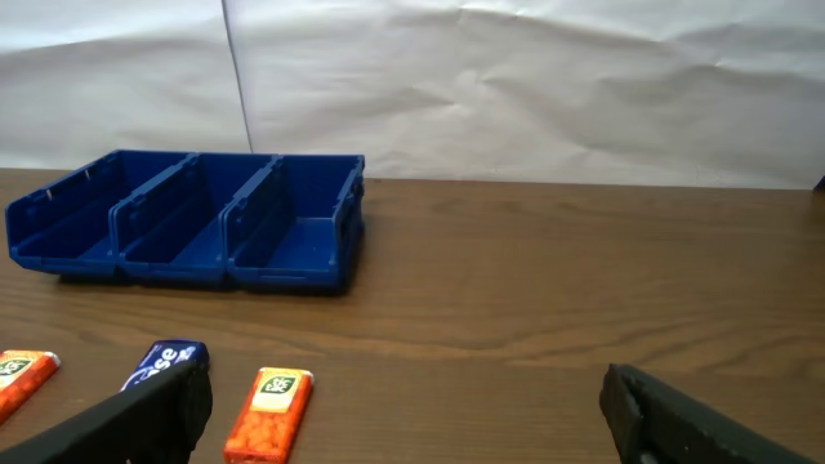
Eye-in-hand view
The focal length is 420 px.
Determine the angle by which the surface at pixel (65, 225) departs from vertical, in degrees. ~3 degrees.
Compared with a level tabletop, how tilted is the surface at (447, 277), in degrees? ~0 degrees.
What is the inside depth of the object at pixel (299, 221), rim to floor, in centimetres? ~7.9 cm.
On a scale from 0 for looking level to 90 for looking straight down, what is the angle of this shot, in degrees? ~30 degrees.
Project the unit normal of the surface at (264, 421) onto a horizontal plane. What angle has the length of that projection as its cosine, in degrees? ~83 degrees.
